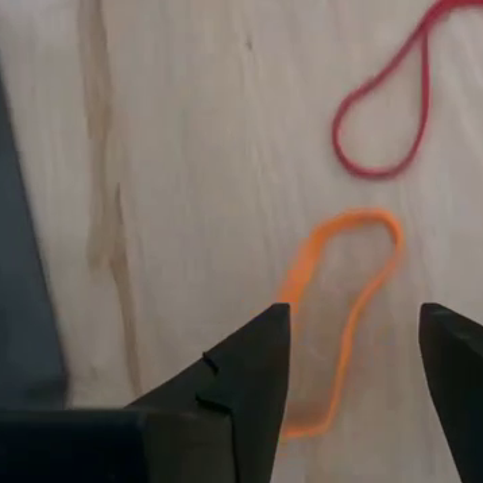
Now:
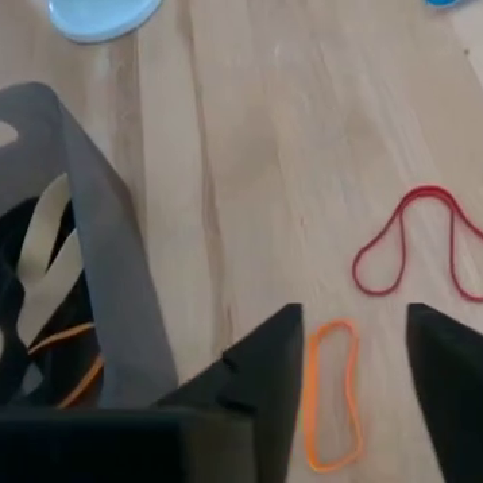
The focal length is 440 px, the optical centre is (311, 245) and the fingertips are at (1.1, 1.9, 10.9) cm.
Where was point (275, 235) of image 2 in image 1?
[203, 64]
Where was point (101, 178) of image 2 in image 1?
out of view
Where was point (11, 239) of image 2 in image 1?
out of view
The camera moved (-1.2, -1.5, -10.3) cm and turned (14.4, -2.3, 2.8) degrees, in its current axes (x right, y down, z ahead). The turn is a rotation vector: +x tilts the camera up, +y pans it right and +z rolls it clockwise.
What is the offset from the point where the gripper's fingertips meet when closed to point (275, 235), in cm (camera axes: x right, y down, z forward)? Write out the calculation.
In image 1: (203, 64)
Lens distortion: small
Without the rotation = (203, 64) rotated by (-14.4, 2.3, -2.8) degrees = (222, 189)
Disparity in x = 222 − 275 = -53 px
Pixels from centre = 222 − 311 = -89 px
Depth = (focal length × move right − pixels from centre × move ahead) ÷ disparity = (440 × (-1.2) − (-89) × (-10.3)) ÷ (-53) = (-528 − 916.7) ÷ (-53) = -1444.7 ÷ (-53) = 27.3 cm
Right of the camera = (x − centre x) × depth ÷ focal length = (275 − 311) × 27.3 ÷ 440 = -2.2 cm
Down from the camera = (y − centre y) × depth ÷ focal length = (235 − 245) × 27.3 ÷ 440 = -0.6 cm
Offset = (right, down, depth) − fingertips = (-2.2, -0.6, 27.3) − (1.1, 1.9, 10.9) = (-3.3, -2.5, 16.4) cm
Is that point where the fingertips would close? no
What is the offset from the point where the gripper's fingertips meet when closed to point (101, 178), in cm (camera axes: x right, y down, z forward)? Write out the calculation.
In image 1: out of view, so can't triangulate
Estimated depth ≈ 25.3 cm
Right of the camera = (x − centre x) × depth ÷ focal length = (101 − 311) × 25.3 ÷ 440 = -12.1 cm
Down from the camera = (y − centre y) × depth ÷ focal length = (178 − 245) × 25.3 ÷ 440 = -3.9 cm
Offset = (right, down, depth) − fingertips = (-12.1, -3.9, 25.3) − (1.1, 1.9, 10.9) = (-13.2, -5.8, 14.4) cm
Is that point where the fingertips would close? no
